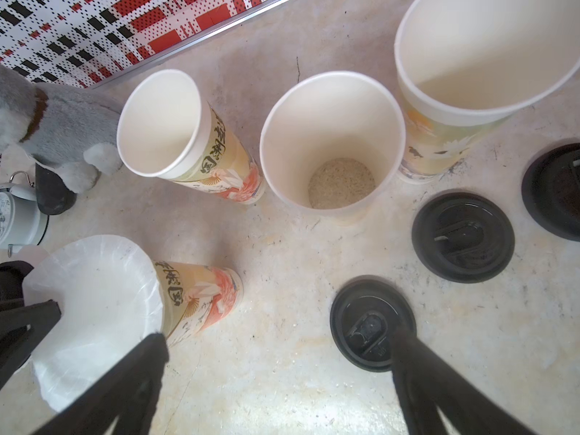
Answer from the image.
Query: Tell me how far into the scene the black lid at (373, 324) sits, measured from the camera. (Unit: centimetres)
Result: Roughly 27.1cm.
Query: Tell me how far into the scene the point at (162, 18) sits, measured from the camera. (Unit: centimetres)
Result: Roughly 44.2cm.
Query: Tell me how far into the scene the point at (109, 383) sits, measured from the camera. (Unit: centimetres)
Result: Roughly 6.6cm.
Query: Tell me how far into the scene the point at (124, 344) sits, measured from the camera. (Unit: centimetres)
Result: Roughly 16.6cm.
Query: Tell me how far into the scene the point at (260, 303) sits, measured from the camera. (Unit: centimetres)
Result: Roughly 32.4cm.
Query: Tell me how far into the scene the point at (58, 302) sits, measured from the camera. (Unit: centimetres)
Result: Roughly 17.0cm.
